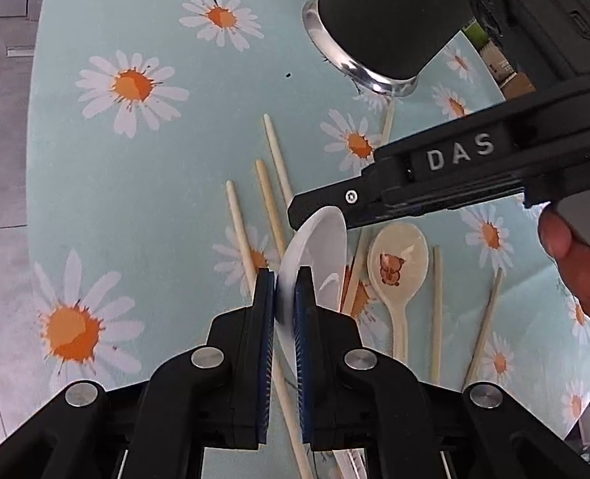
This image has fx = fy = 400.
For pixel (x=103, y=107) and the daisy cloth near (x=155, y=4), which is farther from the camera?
The daisy cloth near (x=155, y=4)

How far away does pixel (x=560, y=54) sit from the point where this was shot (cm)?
9.9 cm

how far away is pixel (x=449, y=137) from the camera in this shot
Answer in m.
0.110 m

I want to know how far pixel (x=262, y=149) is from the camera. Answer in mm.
225 mm

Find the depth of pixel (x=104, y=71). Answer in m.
0.193 m

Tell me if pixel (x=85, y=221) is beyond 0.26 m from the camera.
No

